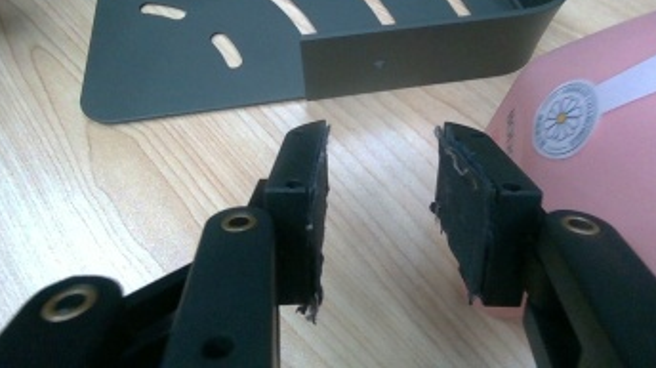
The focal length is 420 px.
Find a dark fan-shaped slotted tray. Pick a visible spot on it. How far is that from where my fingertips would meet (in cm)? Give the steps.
Where the fingertips would meet: at (375, 170), depth ≈ 11.2 cm
Dark fan-shaped slotted tray: at (159, 73), depth ≈ 19.4 cm
Forward = object depth - fingertip depth = 19.4 - 11.2 = 8.2 cm
Right of the fingertips ≈ -9.5 cm
Down from the fingertips ≈ -4.0 cm
Distance = sqrt(forward^2 + right^2 + down^2) = sqrt(8.2^2 + (-9.5)^2 + (-4.0)^2) = 13.2 cm
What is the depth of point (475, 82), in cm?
19.7
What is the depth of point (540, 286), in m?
0.07
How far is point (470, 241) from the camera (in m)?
0.08
